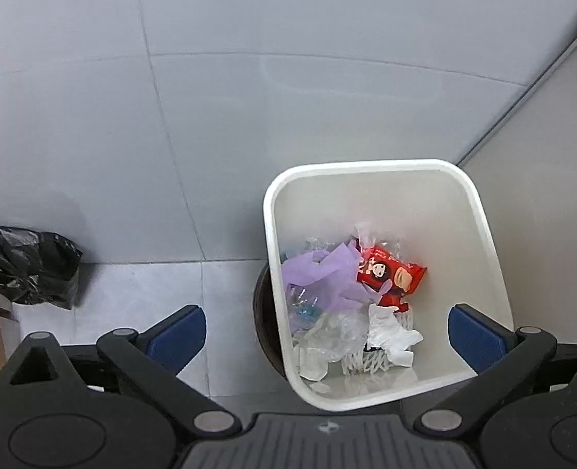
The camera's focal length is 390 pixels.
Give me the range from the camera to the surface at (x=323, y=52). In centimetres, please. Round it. 24 cm.
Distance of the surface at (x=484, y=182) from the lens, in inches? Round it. 14 in.
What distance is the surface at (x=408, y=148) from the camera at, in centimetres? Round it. 37 cm.
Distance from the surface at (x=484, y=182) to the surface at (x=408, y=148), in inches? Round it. 3 in.
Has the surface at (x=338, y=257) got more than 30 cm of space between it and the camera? Yes.
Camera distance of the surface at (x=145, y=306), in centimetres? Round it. 64 cm.
